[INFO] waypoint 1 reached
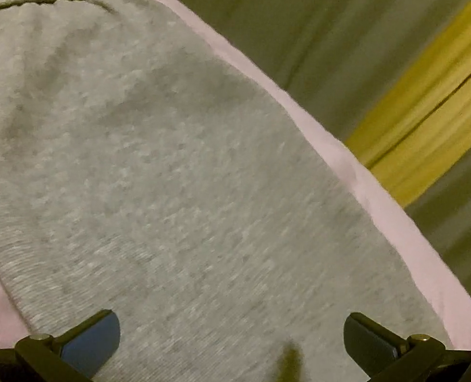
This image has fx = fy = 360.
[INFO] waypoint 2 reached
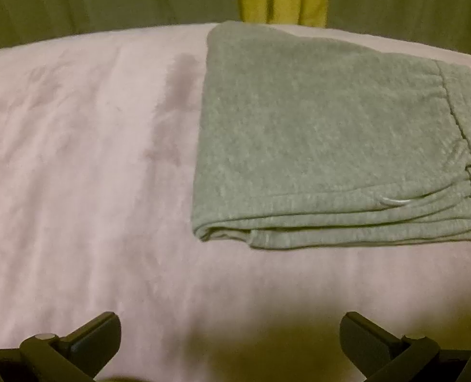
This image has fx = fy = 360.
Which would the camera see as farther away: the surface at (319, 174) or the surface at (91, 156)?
surface at (91, 156)
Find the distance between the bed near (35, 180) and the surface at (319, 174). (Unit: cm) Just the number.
31.0
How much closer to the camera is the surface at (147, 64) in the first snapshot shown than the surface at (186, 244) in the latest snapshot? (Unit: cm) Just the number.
12.1
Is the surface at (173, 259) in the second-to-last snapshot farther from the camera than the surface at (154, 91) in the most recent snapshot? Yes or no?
no
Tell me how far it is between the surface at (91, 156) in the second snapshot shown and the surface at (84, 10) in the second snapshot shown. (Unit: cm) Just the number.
82.9
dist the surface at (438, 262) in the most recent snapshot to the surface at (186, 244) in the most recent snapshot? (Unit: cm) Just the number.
22.2
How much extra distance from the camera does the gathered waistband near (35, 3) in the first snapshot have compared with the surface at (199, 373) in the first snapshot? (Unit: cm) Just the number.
3.5
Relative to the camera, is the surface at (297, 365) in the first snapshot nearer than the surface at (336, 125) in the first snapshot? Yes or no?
yes
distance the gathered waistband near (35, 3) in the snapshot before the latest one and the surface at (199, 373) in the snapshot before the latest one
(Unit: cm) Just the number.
22.3
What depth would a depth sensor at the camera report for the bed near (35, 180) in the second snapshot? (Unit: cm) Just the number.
37.3
